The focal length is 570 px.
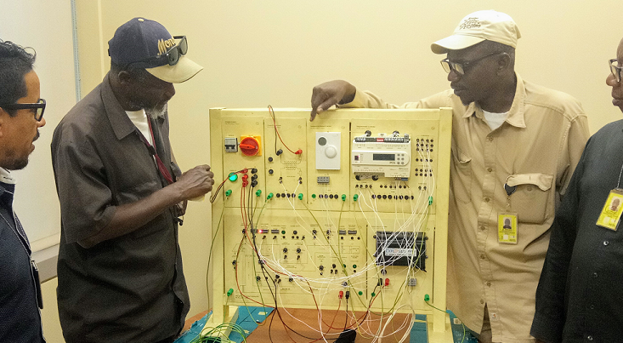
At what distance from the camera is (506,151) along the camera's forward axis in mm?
2017

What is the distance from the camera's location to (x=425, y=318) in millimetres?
2314

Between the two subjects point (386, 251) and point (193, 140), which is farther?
point (193, 140)

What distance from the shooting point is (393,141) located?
6.36 ft

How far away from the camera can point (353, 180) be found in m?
2.00

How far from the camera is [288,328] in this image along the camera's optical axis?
2.15 m

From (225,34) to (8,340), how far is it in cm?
209

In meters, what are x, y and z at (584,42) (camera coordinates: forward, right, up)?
(2.71, 1.30, 0.61)

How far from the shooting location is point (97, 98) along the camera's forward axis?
74.1 inches

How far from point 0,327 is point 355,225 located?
1123 mm

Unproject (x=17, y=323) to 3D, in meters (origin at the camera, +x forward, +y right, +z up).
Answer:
(1.40, -0.72, -0.37)

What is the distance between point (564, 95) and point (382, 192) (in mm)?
761

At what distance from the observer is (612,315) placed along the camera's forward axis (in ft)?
5.44

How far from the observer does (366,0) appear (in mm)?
2909

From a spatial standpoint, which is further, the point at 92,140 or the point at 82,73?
the point at 82,73

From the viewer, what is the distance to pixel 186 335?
207 cm

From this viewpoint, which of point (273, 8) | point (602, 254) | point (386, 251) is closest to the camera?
point (602, 254)

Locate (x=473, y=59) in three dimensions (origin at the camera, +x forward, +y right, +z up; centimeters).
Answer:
(201, 57, 40)

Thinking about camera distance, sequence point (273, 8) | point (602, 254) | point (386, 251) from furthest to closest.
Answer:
point (273, 8)
point (386, 251)
point (602, 254)

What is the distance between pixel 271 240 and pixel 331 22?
4.57ft

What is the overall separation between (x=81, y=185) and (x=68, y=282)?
39 cm

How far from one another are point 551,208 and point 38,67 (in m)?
2.60

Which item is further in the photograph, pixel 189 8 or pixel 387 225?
pixel 189 8
